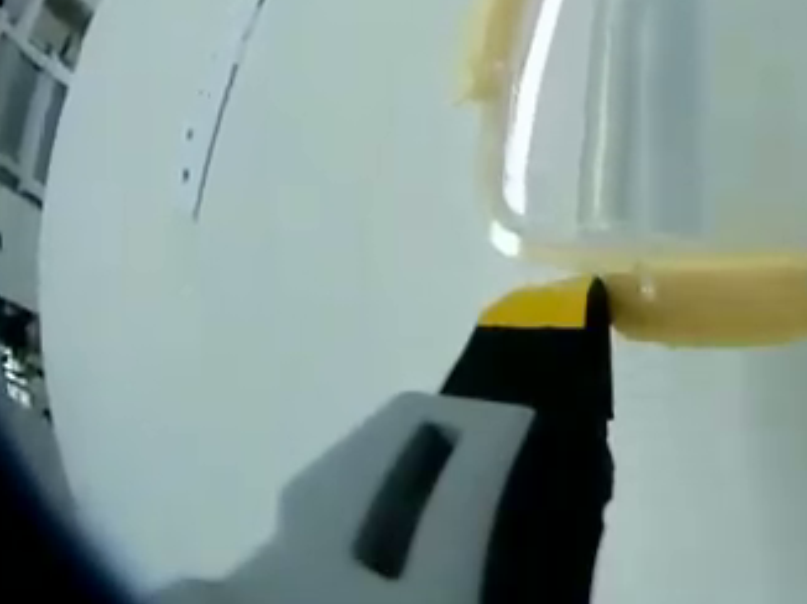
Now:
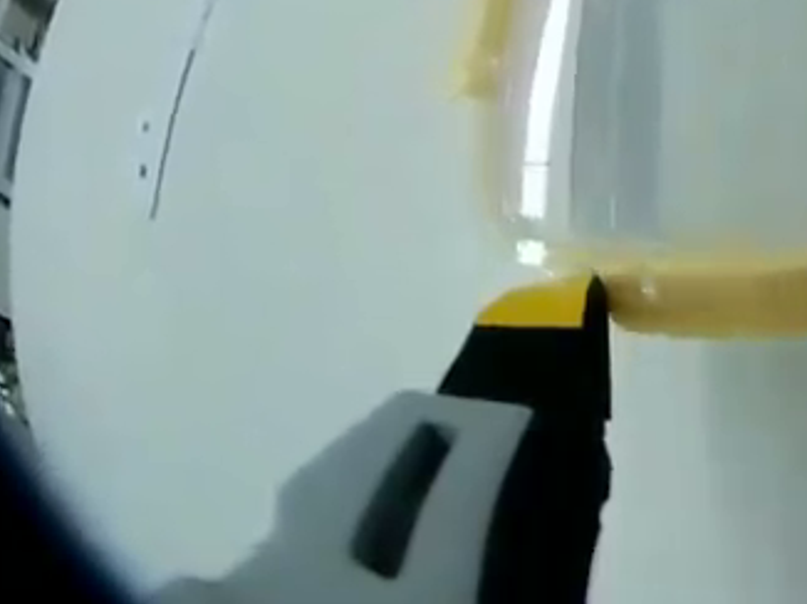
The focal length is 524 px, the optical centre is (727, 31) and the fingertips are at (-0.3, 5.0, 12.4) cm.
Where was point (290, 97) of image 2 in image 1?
[323, 110]
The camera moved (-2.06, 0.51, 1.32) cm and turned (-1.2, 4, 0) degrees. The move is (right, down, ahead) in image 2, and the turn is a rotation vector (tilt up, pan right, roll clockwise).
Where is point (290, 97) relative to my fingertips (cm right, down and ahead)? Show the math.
Match in image 1: (323, 110)
Lens distortion: too large to triangulate
Estimated depth ≈ 20.1 cm
Right of the camera ≈ -22.9 cm
Down from the camera ≈ 3.4 cm
Offset = (right, down, depth) - fingertips = (-22.9, 3.4, 20.1) - (-0.3, 5.0, 12.4) = (-22.6, -1.6, 7.7) cm
Between the fingers? no
